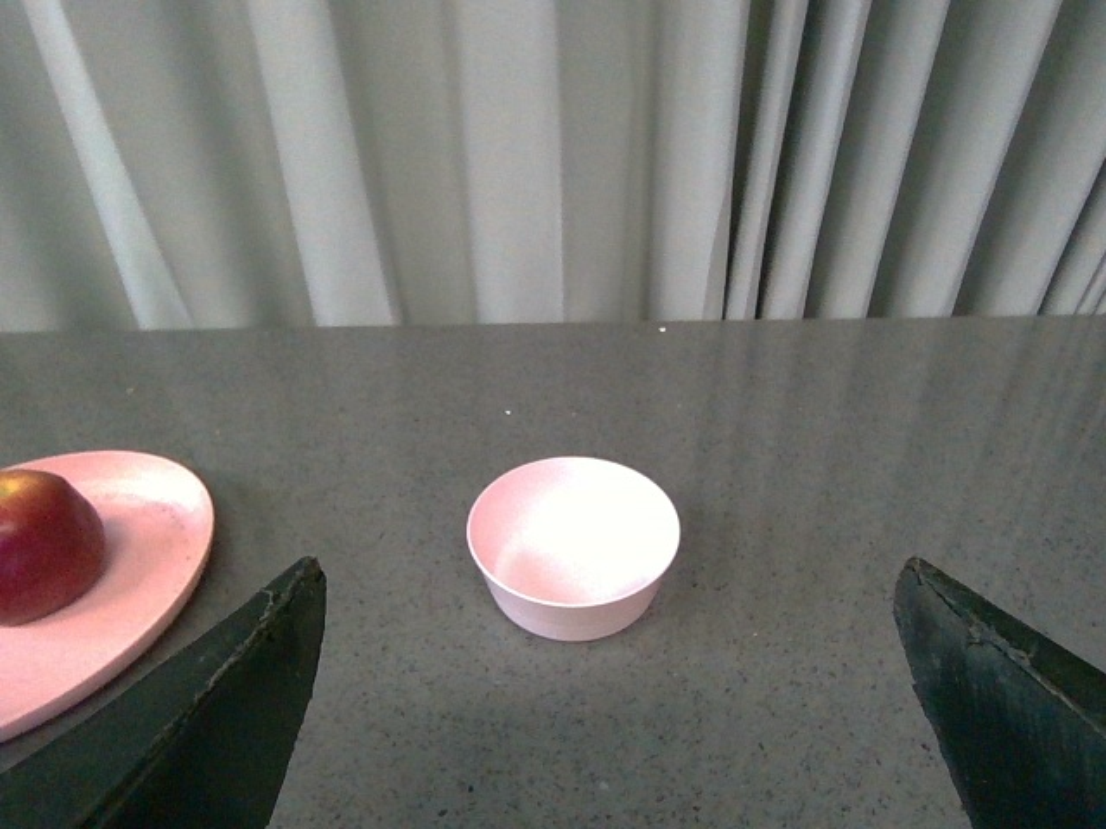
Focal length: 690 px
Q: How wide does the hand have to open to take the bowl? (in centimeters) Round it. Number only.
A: 12
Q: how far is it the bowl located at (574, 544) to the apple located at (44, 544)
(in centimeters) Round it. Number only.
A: 30
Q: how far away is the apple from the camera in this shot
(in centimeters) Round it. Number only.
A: 38
